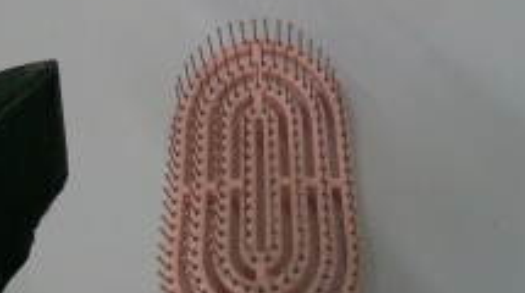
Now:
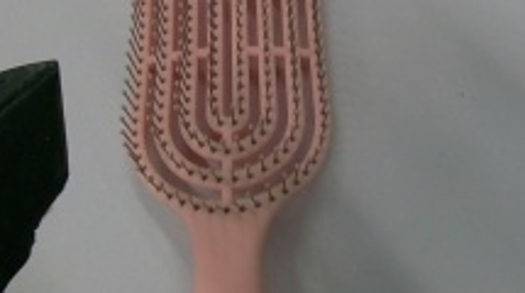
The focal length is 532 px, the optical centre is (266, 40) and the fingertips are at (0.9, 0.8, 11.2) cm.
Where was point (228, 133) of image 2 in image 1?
[262, 270]
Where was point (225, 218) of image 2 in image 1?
out of view
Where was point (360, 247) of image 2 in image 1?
out of view
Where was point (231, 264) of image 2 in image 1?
out of view
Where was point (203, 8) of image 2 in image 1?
[237, 138]
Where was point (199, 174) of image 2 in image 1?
out of view
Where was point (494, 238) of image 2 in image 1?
out of view
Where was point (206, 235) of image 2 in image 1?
out of view
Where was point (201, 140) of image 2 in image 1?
[235, 278]
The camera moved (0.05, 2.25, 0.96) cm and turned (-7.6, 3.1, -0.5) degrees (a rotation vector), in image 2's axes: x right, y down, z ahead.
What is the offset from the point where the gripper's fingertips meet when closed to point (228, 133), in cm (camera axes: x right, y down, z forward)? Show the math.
Same point in image 1: (262, 270)
Lens distortion: small
With the camera's turn undone = (262, 270) rotated by (7.6, -3.1, 0.5) degrees = (232, 191)
Parallax in y = 191 - 133 = 58 px
Pixels from centre = 191 - 40 = 151 px
Depth = (focal length * move down - pixels from centre * move ahead) / parallax = (532 * 2.25 - 151 * 0.96) / 58 = (1197 - 144.96) / 58 = 1052.04 / 58 = 18.1 cm
Right of the camera = (x - centre x) * depth / focal length = (228 - 266) * 18.1 / 532 = -1.3 cm
Down from the camera = (y - centre y) * depth / focal length = (133 - 40) * 18.1 / 532 = 3.2 cm
Offset = (right, down, depth) - fingertips = (-1.3, 3.2, 18.1) - (0.9, 0.8, 11.2) = (-2.2, 2.4, 6.9) cm
Between the fingers? no
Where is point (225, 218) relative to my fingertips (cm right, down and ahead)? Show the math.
Same point in image 1: out of view, so can't triangulate
Estimated depth: about 16.1 cm
Right of the camera = (x - centre x) * depth / focal length = (225 - 266) * 16.1 / 532 = -1.2 cm
Down from the camera = (y - centre y) * depth / focal length = (218 - 40) * 16.1 / 532 = 5.4 cm
Offset = (right, down, depth) - fingertips = (-1.2, 5.4, 16.1) - (0.9, 0.8, 11.2) = (-2.1, 4.6, 4.9) cm
Between the fingers? no
